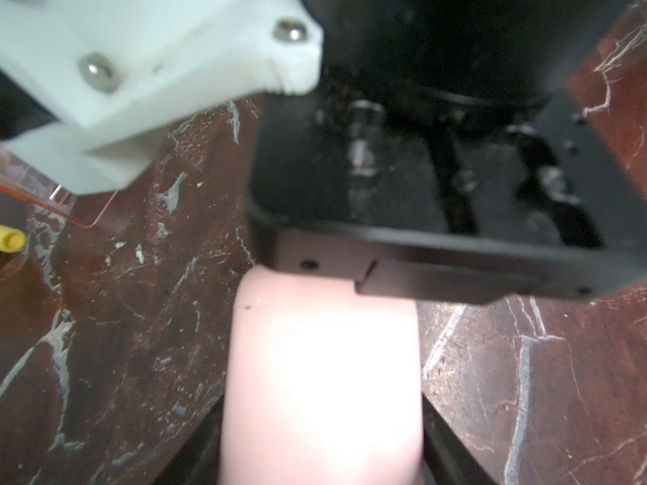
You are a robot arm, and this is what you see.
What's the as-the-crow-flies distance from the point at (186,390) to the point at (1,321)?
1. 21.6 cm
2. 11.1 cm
2
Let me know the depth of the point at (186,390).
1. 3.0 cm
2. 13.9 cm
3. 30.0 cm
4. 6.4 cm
2
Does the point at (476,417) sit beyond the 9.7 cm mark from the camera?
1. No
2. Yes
2
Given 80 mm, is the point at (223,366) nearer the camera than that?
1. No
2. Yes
1
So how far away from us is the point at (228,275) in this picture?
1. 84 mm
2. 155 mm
2
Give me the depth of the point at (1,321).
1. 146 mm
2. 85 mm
1
